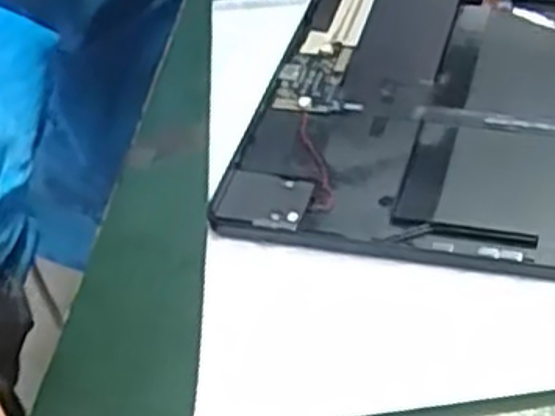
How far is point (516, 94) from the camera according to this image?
0.32 metres

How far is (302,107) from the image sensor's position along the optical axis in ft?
1.10

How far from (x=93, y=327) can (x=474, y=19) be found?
18.6 cm

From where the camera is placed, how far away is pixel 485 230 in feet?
0.92

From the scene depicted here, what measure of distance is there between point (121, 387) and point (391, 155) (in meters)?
0.11

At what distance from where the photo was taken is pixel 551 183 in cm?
29.2

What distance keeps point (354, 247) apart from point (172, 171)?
0.07 meters

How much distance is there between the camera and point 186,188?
320mm

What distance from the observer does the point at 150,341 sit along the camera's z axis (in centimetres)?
27.4

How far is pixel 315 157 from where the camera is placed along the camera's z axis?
31.6 centimetres

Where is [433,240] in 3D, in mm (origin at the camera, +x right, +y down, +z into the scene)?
(48, 10, 282)

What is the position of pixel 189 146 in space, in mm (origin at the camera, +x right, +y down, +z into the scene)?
(-29, -21, 332)

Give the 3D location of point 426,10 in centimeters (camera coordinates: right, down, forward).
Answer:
(5.9, -7.9, 36.6)

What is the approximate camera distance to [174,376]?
261mm

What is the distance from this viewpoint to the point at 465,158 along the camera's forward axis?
0.30 meters

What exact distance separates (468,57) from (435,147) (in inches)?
2.01

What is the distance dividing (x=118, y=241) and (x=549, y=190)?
0.14m
